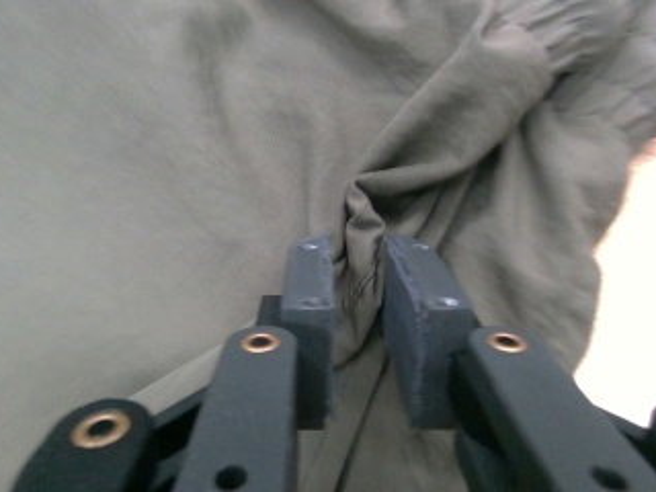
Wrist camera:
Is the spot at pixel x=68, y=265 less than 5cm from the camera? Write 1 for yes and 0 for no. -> 0
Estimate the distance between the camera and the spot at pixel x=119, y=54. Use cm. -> 15.8cm.
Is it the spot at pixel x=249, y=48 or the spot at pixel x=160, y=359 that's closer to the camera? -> The spot at pixel x=160, y=359.
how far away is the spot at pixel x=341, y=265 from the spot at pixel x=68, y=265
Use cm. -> 7.8cm.
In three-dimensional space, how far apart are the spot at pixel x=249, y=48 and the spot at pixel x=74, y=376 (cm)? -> 11.2cm.
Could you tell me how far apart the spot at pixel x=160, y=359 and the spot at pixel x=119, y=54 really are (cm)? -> 11.4cm.
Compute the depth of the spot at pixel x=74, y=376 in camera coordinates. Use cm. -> 10.8cm.
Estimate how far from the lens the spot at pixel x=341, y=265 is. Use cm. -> 10.3cm.
